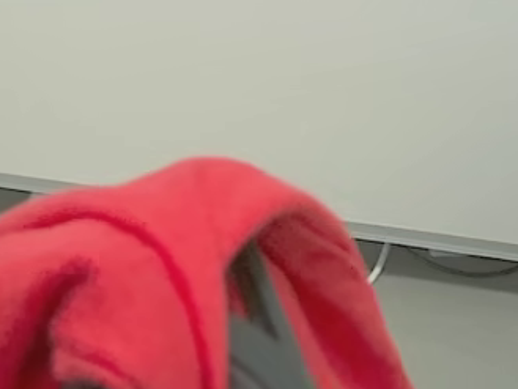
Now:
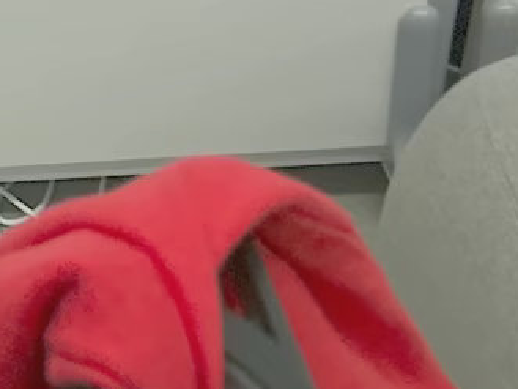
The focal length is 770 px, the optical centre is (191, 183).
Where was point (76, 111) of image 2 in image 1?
[384, 171]
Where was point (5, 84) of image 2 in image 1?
[315, 131]
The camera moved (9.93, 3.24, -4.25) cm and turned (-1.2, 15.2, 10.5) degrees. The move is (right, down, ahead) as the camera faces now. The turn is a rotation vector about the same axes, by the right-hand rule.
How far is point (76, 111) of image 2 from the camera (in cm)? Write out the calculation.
Same point in image 1: (384, 171)
Lens distortion: small
With the camera's turn undone = (384, 171) rotated by (1.2, -15.2, -10.5) degrees = (170, 140)
Disparity in x = 170 - 76 = 94 px
Pixels from centre = 170 - 191 = -21 px
Depth = (focal length * move right - pixels from centre * move ahead) / disparity = (770 * 9.93 - (-21) * (-4.25)) / 94 = (7646.1 - 89.25) / 94 = 7556.85 / 94 = 80.4 cm
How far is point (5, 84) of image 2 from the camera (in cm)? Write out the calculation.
Same point in image 1: (315, 131)
Lens distortion: small
With the camera's turn undone = (315, 131) rotated by (1.2, -15.2, -10.5) degrees = (98, 112)
Disparity in x = 98 - 5 = 93 px
Pixels from centre = 98 - 191 = -93 px
Depth = (focal length * move right - pixels from centre * move ahead) / disparity = (770 * 9.93 - (-93) * (-4.25)) / 93 = (7646.1 - 395.25) / 93 = 7250.85 / 93 = 78.0 cm
